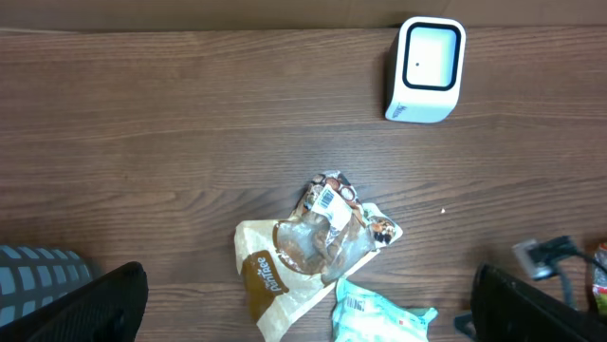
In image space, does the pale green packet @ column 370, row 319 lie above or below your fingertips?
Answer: The pale green packet @ column 370, row 319 appears below the fingertips in the photo.
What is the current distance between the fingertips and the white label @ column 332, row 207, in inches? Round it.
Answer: My estimate: 12 in.
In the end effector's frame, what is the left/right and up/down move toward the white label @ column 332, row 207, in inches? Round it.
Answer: To center the white label @ column 332, row 207 on the tool axis, the gripper moves 1 in to the right and 5 in down.
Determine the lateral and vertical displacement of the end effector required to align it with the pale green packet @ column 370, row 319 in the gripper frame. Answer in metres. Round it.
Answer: Move the gripper 0.08 m to the right and 0.26 m down.
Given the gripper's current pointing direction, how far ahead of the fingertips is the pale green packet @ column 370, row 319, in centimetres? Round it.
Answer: It's 19 cm.
